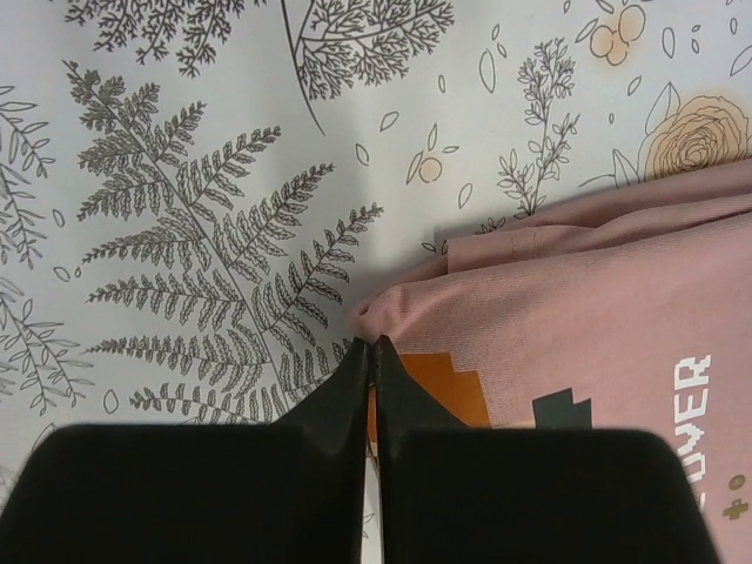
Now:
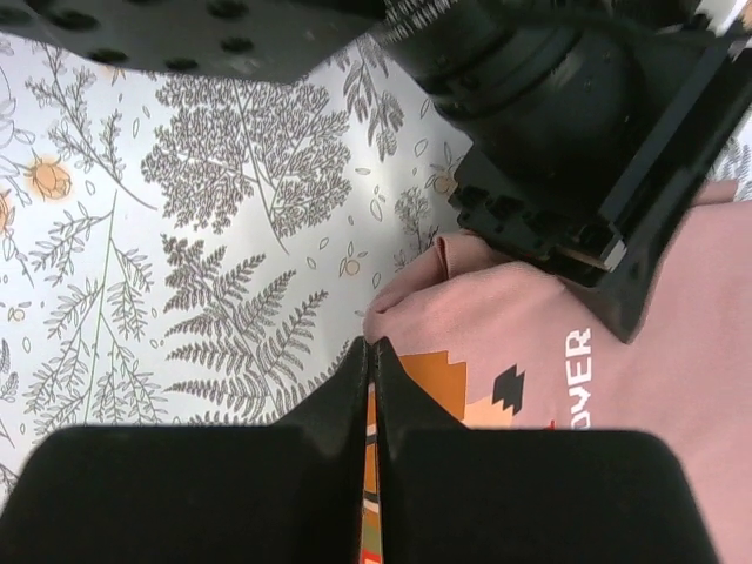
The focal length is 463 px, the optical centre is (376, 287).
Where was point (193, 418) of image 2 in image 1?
[140, 394]
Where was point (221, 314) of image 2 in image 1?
[192, 230]
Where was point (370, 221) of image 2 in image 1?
[474, 90]
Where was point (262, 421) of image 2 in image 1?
[255, 399]
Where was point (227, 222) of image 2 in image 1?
[208, 54]
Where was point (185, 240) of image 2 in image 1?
[118, 80]
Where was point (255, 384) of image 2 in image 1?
[247, 346]
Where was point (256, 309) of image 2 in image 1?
[257, 227]
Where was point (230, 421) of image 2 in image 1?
[204, 398]
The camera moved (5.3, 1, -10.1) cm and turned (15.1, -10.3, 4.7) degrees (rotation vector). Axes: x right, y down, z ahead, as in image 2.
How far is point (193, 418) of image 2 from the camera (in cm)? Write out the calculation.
In image 1: (140, 394)
Lens distortion: small
Without the rotation = (140, 394) rotated by (-15.1, 10.3, -4.7) degrees = (233, 538)
Disparity in y = 538 - 418 = 120 px
Pixels from centre = 538 - 287 = 251 px
Depth = (focal length * move down - pixels from centre * move ahead) / disparity = (463 * 1 - 251 * (-10.1)) / 120 = (463 - (-2535.1)) / 120 = 2998.1 / 120 = 25.0 cm
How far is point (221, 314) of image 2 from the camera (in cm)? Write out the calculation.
In image 1: (192, 230)
Lens distortion: small
Without the rotation = (192, 230) rotated by (-15.1, 10.3, -4.7) degrees = (283, 364)
Disparity in x = 283 - 221 = 62 px
Pixels from centre = 283 - 376 = -93 px
Depth = (focal length * move right - pixels from centre * move ahead) / disparity = (463 * 5.3 - (-93) * (-10.1)) / 62 = (2453.9 - 939.3) / 62 = 1514.6 / 62 = 24.4 cm
